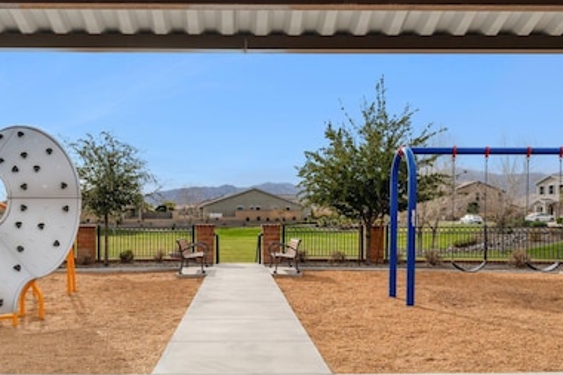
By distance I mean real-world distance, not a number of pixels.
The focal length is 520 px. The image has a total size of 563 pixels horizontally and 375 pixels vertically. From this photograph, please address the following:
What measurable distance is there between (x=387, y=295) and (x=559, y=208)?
199 feet

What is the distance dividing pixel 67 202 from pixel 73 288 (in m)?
3.15

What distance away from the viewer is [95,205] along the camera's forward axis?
18.2 m

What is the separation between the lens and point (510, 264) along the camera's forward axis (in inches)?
692

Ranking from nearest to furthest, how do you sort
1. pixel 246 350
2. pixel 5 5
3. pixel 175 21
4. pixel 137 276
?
1. pixel 5 5
2. pixel 175 21
3. pixel 246 350
4. pixel 137 276

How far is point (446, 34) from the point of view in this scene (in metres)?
4.99

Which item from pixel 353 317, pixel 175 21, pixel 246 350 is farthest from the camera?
pixel 353 317

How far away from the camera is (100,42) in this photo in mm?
4658

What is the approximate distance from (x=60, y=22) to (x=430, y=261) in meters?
15.5

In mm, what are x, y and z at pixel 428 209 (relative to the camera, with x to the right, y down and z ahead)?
(8403, 1336, 30637)

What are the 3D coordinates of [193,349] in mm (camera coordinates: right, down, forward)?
(-1091, 1997, 6252)

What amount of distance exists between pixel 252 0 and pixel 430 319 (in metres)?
6.55

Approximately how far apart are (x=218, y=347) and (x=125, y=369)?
1312 millimetres

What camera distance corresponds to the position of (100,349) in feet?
20.7

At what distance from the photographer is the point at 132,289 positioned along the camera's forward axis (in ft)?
38.3

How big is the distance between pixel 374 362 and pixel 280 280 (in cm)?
749

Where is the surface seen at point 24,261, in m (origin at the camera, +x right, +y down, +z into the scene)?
(-4.26, 1.22, 8.27)

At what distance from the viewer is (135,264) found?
17.1m

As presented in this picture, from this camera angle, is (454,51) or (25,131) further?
(25,131)

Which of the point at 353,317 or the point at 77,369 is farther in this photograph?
the point at 353,317

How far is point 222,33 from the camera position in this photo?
15.6 feet

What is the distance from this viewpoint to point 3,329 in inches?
292
